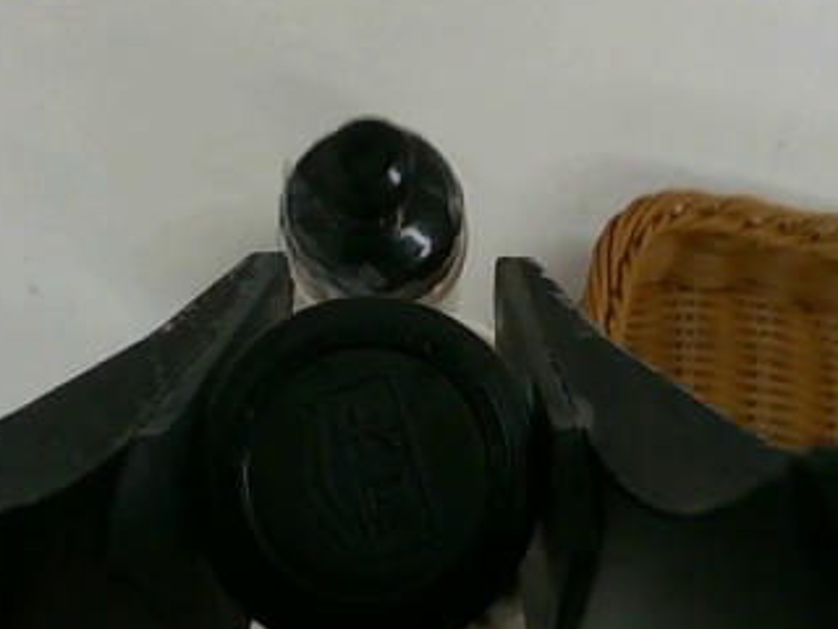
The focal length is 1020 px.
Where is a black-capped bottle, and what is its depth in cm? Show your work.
Pixel: (373, 210)
Edge pixels: (281, 210), (464, 210)
Size in the image = 464 - 281 = 183 px
True size ≈ 5.8 cm
Distance = focal length · true size / size in the image = 1020 · 5.8 / 183 = 32.3 cm
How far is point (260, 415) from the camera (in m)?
0.10
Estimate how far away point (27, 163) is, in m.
0.44
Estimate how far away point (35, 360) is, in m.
0.41
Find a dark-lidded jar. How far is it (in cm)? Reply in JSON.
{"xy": [365, 473], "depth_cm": 9.2}
